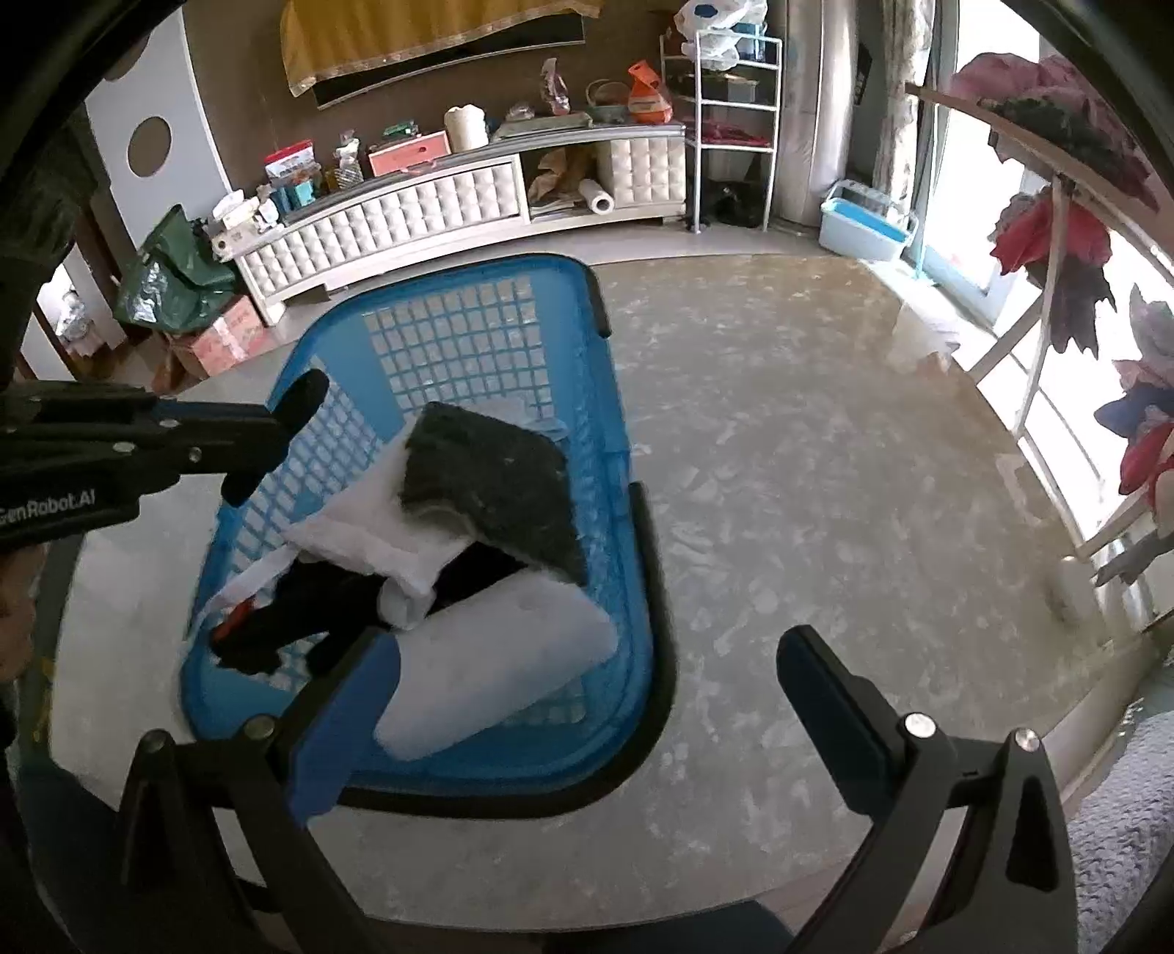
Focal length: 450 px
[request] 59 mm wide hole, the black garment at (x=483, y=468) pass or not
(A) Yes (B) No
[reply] B
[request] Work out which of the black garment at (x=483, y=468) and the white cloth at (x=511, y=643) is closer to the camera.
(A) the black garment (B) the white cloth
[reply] B
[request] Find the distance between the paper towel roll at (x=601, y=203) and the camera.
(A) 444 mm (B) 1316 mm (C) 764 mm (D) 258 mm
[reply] B
